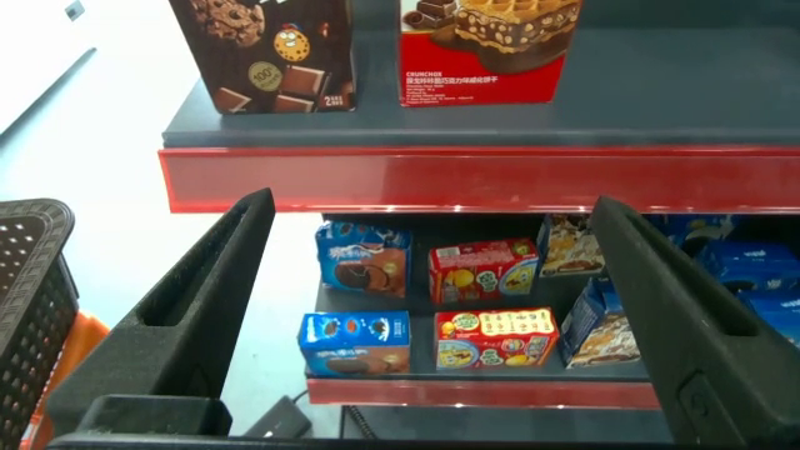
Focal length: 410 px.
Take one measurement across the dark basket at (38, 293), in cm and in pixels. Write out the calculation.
True span ~ 14.1 cm
Opposite edges: (38, 200), (38, 400)
Span in pixels = 400 - 200 = 200 px
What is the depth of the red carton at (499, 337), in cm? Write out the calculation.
True span ~ 14.5 cm
Opposite edges: (437, 340), (558, 336)
Span in pixels = sqrt((558 - 437)**2 + (340 - 336)**2) = 121 px
Distance from the camera = focal length * true span / span in pixels = 410 * 14.5 / 121 = 49.1 cm
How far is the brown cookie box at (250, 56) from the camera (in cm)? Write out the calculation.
True span ~ 8.7 cm
Opposite edges: (194, 56), (350, 56)
Span in pixels = 350 - 194 = 156 px
Distance from the camera = focal length * true span / span in pixels = 410 * 8.7 / 156 = 22.9 cm
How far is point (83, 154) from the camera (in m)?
1.819
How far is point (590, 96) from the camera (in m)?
0.256
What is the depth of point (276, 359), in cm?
119.7
